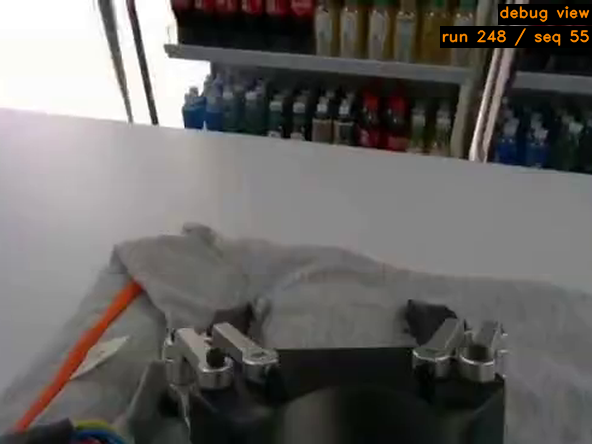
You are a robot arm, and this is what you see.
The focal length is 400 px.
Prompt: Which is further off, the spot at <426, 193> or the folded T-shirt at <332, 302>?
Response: That's the spot at <426, 193>.

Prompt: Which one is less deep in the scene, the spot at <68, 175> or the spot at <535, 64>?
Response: Looks like the spot at <68, 175>.

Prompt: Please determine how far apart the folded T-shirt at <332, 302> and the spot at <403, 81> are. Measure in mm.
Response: ~1167 mm

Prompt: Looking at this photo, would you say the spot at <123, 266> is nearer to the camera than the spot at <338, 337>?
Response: No

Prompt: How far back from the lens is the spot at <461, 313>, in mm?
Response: Looks like 234 mm.

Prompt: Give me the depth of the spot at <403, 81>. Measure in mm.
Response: The spot at <403, 81> sits about 1250 mm away.

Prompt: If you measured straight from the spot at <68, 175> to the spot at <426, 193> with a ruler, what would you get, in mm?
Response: Somewhere around 333 mm.

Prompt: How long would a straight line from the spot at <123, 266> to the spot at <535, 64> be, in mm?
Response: Around 1107 mm, point to point.

